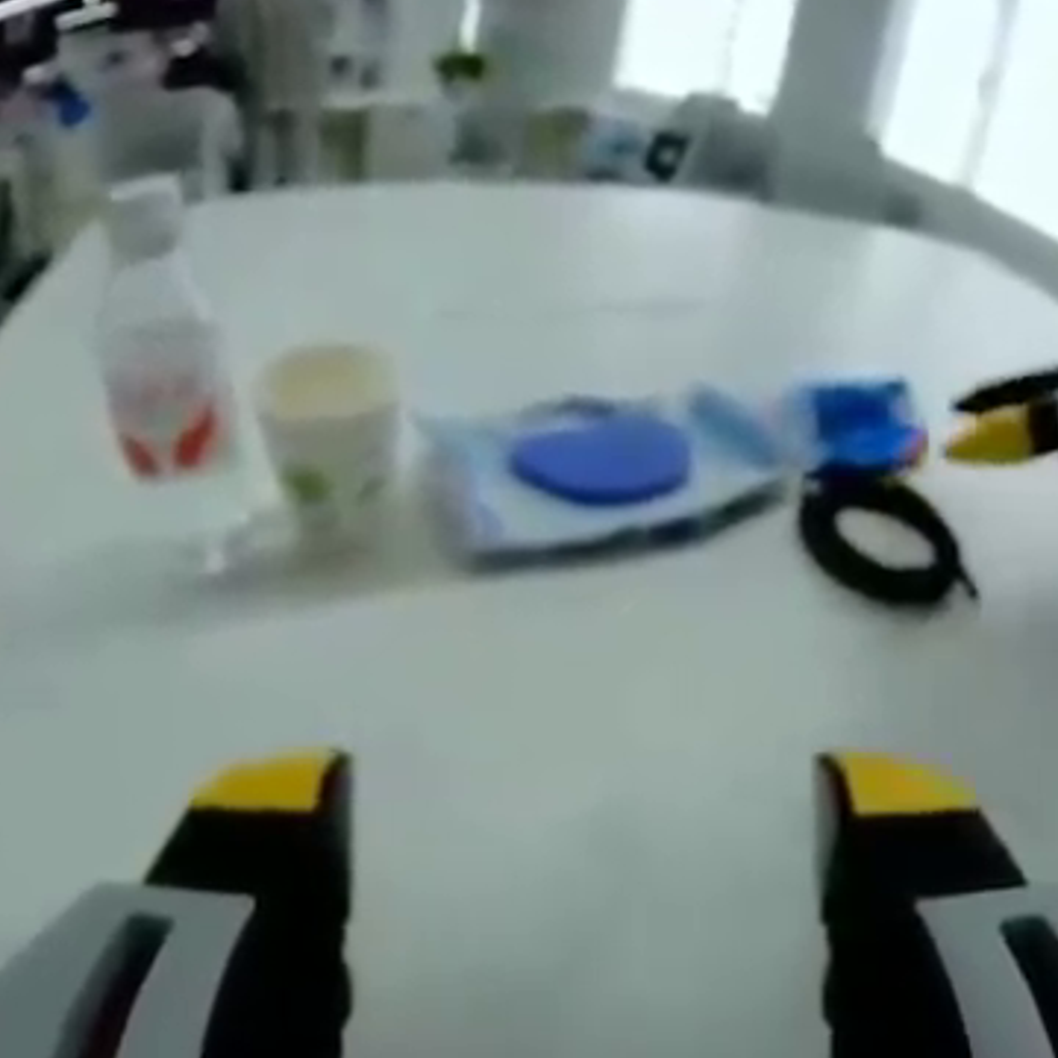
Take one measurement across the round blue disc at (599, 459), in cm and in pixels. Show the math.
Actual size ≈ 10.0 cm
Edge pixels: (509, 459), (689, 459)
Size in the image = 689 − 509 = 180 px
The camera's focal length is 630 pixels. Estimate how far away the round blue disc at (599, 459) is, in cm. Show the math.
Distance = focal length × actual size ÷ size in the image = 630 × 10.0 ÷ 180 = 35.0 cm
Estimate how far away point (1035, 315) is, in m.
1.092
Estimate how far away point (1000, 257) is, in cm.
191.0
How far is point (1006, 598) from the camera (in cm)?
31.5
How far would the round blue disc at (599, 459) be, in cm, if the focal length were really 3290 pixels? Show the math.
Distance = focal length × actual size ÷ size in the image = 3290 × 10.0 ÷ 180 = 182.8 cm
